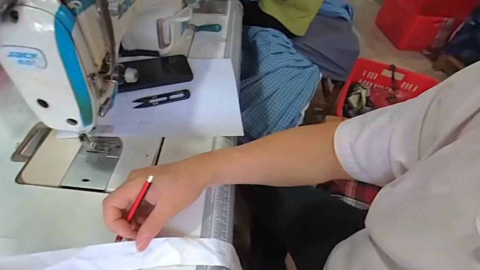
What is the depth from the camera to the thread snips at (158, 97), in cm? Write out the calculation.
Edge pixels: (133, 106), (190, 95)
Real size across the line of sight ≈ 10.4 cm
Size in pixels = sqrt((190 - 133)^2 + (106 - 95)^2) = 58 px
Focal length ≈ 260 px
Distance = focal length * real size / size in pixels = 260 * 10.4 / 58 = 46.6 cm
